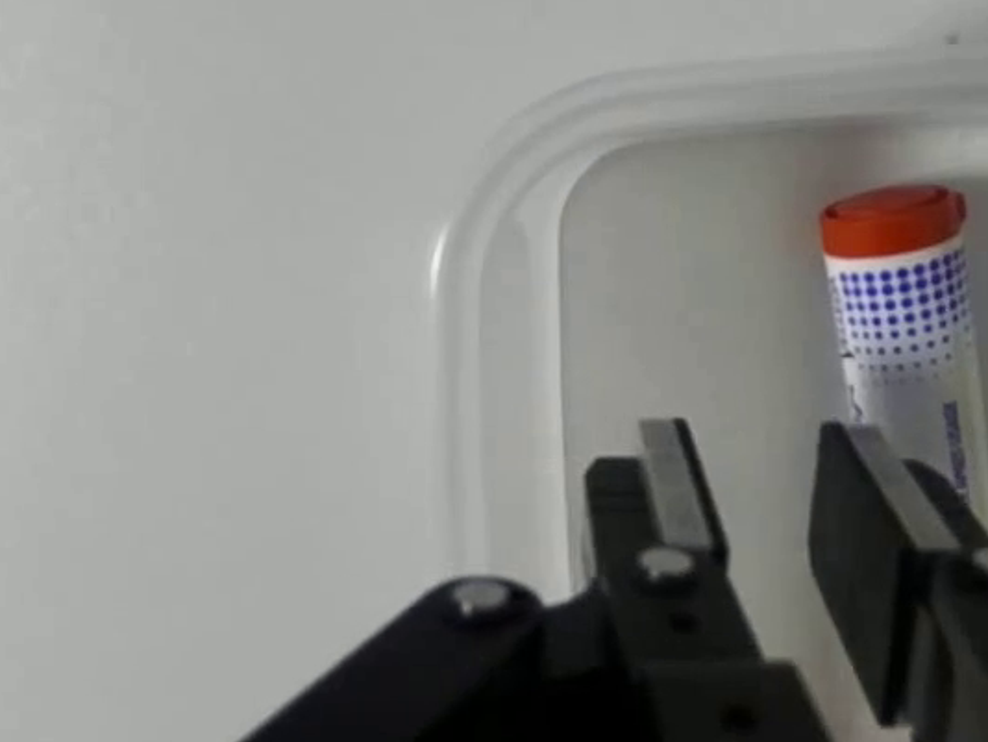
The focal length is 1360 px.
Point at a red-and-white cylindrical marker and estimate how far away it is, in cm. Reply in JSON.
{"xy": [892, 228], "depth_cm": 19.5}
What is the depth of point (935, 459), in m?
0.203
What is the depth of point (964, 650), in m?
0.116
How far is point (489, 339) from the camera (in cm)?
22.2
